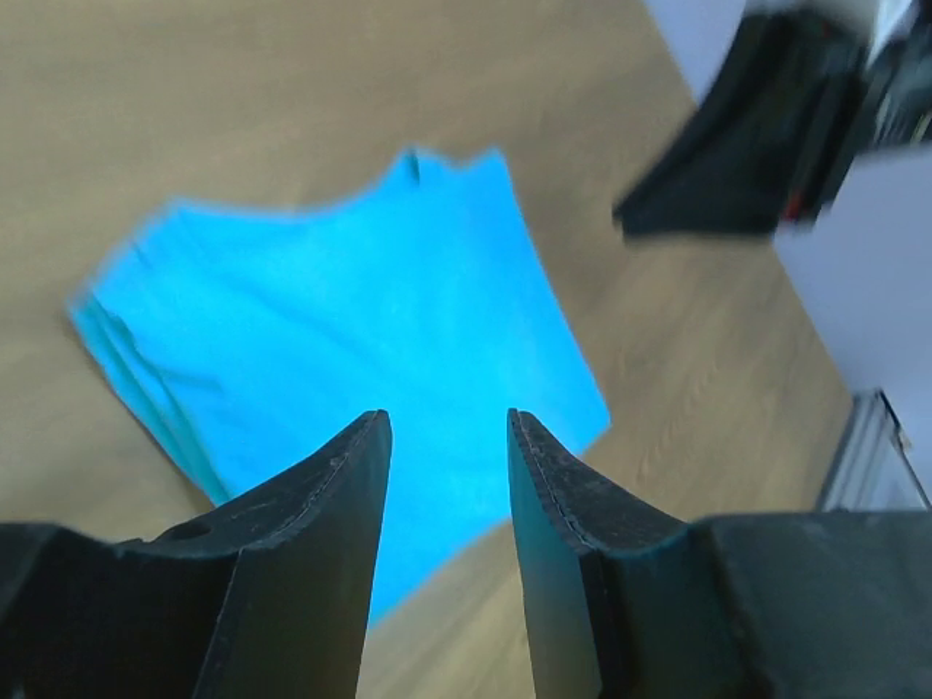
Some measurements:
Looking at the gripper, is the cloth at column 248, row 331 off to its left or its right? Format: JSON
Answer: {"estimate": "left"}
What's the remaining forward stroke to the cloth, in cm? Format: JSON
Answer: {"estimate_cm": 10.1}
